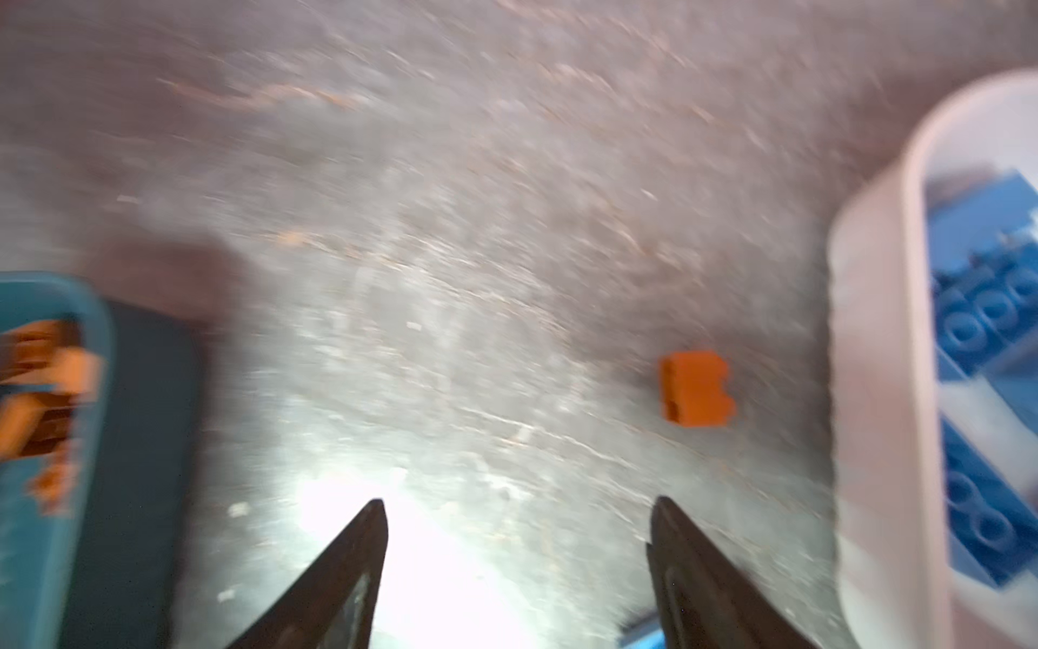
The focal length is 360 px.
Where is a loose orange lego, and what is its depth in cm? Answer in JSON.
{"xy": [696, 387], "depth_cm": 16.6}
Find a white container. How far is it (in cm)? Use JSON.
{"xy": [876, 393], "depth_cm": 14.7}
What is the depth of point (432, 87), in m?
0.25
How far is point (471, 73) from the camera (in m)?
0.25
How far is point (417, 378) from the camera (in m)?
0.22
